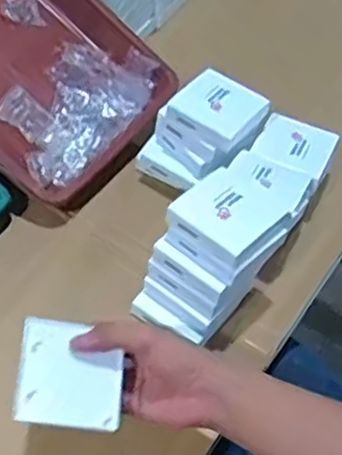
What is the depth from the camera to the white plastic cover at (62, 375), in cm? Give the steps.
Opposite edges: (67, 321), (67, 428)
Real size across the line of sight ≈ 9.0 cm
Size in the image = 428 - 321 = 107 px
Focal length ≈ 670 px
Distance from the camera = focal length × real size / size in the image = 670 × 9.0 / 107 = 56.4 cm
